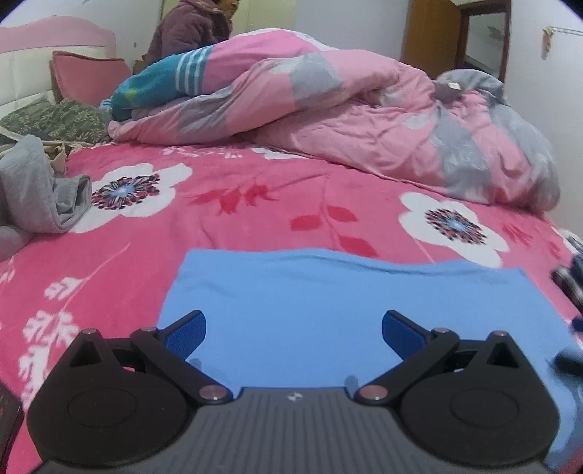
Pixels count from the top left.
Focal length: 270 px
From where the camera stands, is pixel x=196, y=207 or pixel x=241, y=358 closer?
pixel x=241, y=358
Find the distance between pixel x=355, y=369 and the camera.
~0.184 meters
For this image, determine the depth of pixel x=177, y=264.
~0.264 meters
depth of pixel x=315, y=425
~0.050 meters
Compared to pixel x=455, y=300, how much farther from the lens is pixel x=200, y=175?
~0.208 meters
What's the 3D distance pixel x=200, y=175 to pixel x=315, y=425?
~0.484 meters
